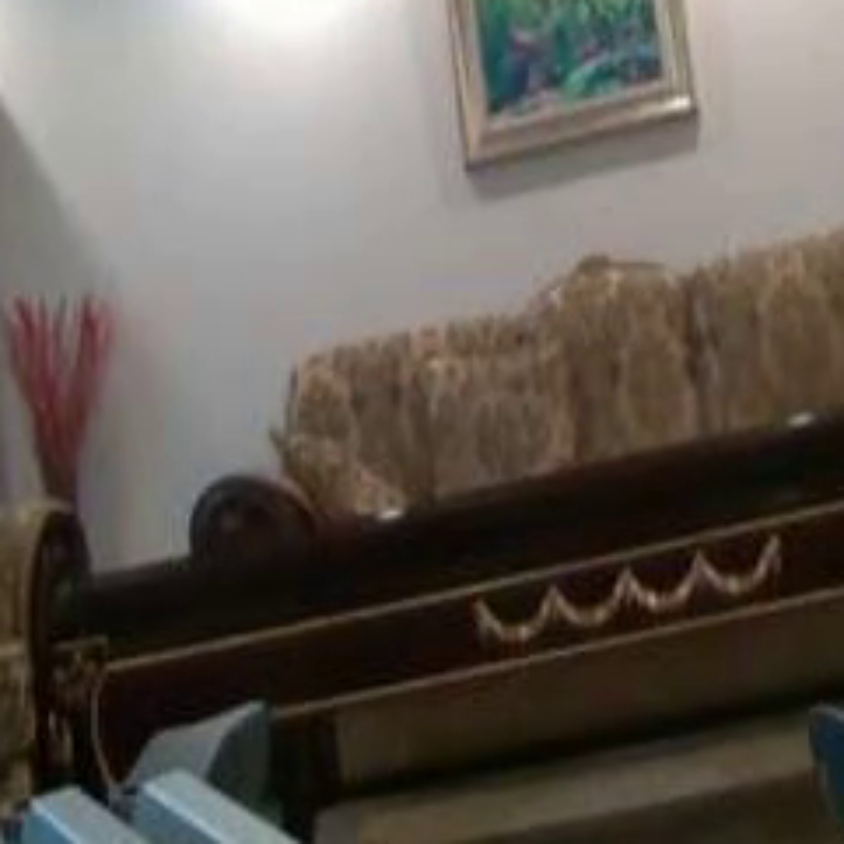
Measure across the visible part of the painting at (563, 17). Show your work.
True size ≈ 74.9 cm
Edge pixels: (456, 32), (678, 2)
Size in pixels = √((678 − 456)² + (32 − 2)²) = 224 px
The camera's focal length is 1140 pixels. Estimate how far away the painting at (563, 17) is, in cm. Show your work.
Depth = focal length × true size ÷ size in pixels = 1140 × 74.9 ÷ 224 = 381.2 cm
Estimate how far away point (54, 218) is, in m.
3.966
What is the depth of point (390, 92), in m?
3.884
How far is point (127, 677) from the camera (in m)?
1.735
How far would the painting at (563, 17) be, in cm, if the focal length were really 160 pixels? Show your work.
Depth = focal length × true size ÷ size in pixels = 160 × 74.9 ÷ 224 = 53.5 cm
